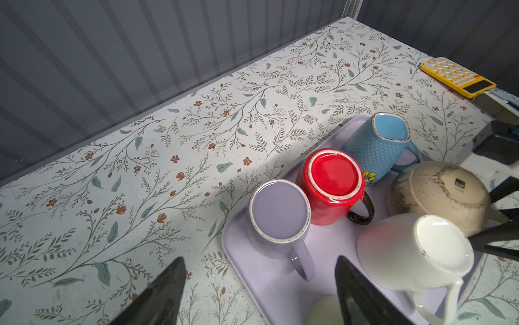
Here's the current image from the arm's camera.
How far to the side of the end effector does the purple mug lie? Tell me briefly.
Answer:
Looks like 25 millimeters to the right.
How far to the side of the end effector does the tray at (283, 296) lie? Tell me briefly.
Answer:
Looks like 34 millimeters to the right.
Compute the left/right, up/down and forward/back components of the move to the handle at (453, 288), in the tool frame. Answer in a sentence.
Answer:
Shift 193 millimeters to the right, 97 millimeters down and 45 millimeters forward.
